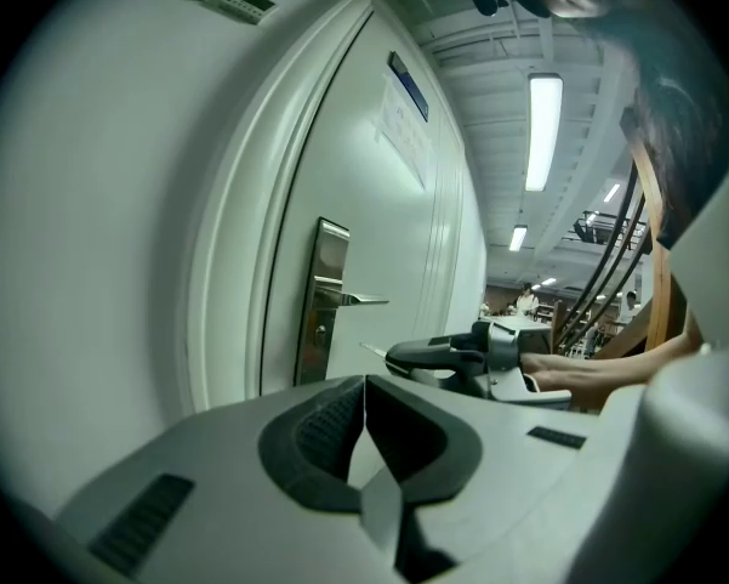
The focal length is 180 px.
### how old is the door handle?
i can't tell how old the handle is from a photo.

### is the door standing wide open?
no, it's shut

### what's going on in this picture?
a gripper is in front of a pale door with a shiny metal handle, while someone's arm reaches in from the right holding another gripper-like device in a big room with ceiling lights.

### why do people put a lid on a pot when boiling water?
the lid traps heat and steam, so the water boils faster.

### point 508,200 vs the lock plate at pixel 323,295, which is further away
Point 508,200, it's more distant.

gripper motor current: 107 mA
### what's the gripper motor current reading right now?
the gripper motor current is 107 mA.

